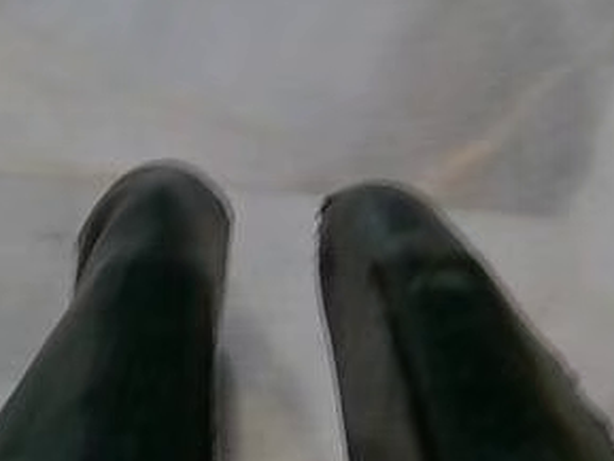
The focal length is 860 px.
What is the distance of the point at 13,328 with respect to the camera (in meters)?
0.638

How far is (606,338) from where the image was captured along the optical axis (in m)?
0.670

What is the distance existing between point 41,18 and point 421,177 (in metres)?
0.312

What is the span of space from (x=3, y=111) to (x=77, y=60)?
6.9cm

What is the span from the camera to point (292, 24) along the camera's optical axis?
25.34 inches

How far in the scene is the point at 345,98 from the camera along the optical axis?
64.8 centimetres

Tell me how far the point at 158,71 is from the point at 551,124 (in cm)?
29.8

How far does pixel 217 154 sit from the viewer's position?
0.643 meters

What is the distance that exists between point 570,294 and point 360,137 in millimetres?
195

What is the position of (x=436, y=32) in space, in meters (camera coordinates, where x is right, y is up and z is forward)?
(0.096, 0.150, 0.651)

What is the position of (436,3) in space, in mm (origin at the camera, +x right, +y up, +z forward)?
(96, 172, 650)

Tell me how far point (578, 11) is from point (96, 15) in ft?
1.197

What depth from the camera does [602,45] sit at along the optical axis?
661 mm

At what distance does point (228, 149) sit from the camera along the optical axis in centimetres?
64.4

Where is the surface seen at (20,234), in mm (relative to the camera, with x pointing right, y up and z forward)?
(-217, -3, 635)

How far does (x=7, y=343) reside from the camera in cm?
63.8

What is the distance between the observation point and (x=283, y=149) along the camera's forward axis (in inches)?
25.44

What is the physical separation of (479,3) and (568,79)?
0.088 metres
